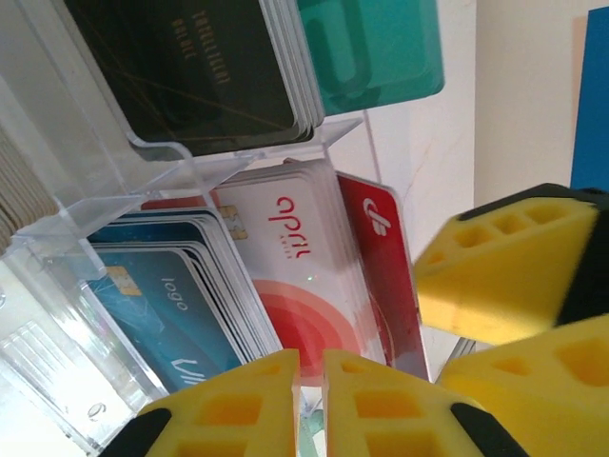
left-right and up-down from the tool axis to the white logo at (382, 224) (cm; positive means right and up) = [1.9, 2.9]
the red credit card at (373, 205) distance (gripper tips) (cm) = 4.4
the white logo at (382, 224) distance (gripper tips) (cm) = 4.1
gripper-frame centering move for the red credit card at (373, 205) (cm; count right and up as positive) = [1.6, 3.4]
